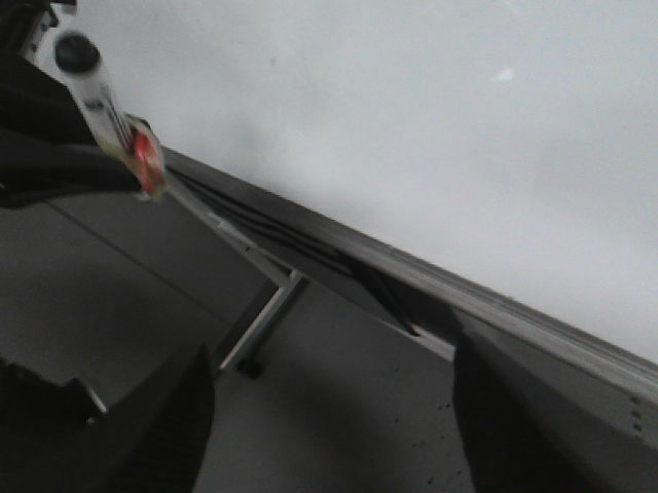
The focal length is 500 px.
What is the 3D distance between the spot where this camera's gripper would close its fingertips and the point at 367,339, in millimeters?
1235

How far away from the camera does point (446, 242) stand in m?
0.286

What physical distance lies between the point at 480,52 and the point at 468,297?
0.128 metres

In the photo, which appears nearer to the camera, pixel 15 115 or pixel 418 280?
pixel 15 115

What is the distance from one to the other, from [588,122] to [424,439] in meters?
1.037

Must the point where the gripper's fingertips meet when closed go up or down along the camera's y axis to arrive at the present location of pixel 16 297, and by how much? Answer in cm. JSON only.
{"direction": "down", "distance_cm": 8.7}

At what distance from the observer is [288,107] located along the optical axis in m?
0.363

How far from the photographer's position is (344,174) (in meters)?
0.336

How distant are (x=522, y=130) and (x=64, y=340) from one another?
3.603 ft

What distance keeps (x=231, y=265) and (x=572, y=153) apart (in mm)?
1149

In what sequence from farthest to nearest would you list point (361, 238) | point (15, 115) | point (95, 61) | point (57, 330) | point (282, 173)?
point (57, 330), point (282, 173), point (361, 238), point (15, 115), point (95, 61)

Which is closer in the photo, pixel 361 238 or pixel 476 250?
pixel 476 250

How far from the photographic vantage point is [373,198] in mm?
322

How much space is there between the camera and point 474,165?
0.259 meters

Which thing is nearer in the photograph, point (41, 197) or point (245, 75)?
point (41, 197)

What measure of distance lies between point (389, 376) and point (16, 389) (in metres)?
0.908

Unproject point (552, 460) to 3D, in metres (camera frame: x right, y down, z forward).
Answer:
(0.030, 0.031, 0.070)

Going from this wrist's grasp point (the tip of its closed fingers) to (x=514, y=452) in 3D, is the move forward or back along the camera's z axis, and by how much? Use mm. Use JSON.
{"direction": "back", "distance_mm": 33}

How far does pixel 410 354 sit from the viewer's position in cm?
124.7

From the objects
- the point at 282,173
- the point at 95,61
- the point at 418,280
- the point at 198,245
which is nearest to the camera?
the point at 95,61

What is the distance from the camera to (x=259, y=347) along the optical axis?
1.459 metres

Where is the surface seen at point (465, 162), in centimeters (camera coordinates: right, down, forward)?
(6.9, -3.8, 26.3)

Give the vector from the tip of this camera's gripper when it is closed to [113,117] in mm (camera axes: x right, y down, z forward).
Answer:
(-90, -80, 89)

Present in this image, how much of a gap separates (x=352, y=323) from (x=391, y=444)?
0.336m

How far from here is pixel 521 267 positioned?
254 millimetres

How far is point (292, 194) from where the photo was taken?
38.8cm

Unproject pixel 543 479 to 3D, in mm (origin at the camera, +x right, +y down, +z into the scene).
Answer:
(30, 35, 74)
